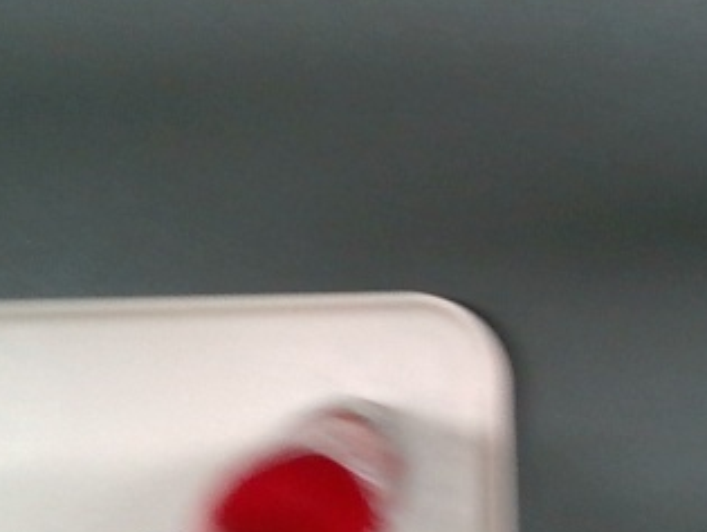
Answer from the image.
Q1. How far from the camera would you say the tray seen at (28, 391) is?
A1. Approximately 356 millimeters.

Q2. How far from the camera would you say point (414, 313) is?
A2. Approximately 340 millimeters.

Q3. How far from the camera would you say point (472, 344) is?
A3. Approximately 336 millimeters.

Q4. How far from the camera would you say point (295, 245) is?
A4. Approximately 349 millimeters.

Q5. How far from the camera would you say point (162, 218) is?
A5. Approximately 356 millimeters.

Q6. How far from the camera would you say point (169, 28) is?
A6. Approximately 361 millimeters.

